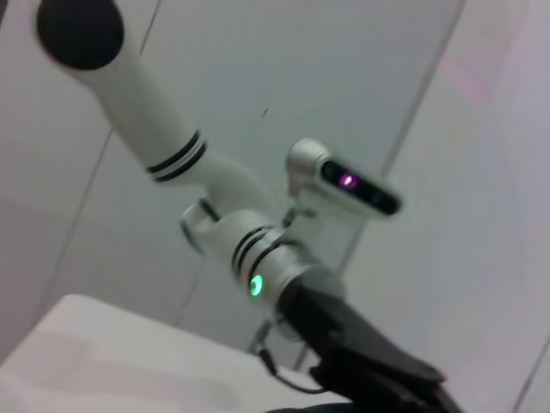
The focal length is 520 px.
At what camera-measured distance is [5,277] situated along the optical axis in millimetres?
1588

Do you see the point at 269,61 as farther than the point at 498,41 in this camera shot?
Yes

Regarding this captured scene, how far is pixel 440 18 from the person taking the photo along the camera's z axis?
1.40 m

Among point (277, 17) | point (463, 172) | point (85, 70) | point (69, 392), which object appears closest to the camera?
point (85, 70)

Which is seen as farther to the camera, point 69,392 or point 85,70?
point 69,392

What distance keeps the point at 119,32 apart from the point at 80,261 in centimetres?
129.7

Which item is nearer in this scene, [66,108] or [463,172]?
[463,172]

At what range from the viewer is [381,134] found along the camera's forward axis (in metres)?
1.46

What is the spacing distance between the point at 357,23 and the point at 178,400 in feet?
3.74

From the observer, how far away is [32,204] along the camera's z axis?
1.56m

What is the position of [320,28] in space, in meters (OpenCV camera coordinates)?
(0.109, -0.489, 1.421)

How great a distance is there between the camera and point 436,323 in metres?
0.90

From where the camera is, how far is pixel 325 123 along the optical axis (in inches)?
57.57

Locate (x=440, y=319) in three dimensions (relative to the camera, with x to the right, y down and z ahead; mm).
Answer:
(274, 190, 898)

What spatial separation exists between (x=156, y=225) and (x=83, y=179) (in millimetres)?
251

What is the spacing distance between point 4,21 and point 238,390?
1306mm

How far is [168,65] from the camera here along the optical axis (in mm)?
1452

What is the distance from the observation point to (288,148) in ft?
4.85

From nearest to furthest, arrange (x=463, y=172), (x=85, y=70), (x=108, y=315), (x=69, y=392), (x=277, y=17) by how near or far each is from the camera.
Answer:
(x=85, y=70), (x=69, y=392), (x=108, y=315), (x=463, y=172), (x=277, y=17)

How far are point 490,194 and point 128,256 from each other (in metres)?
1.08

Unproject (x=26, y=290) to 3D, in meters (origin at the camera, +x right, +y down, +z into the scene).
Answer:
(-0.772, 0.247, 1.594)

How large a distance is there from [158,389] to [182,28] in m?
1.10

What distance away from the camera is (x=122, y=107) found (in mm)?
445
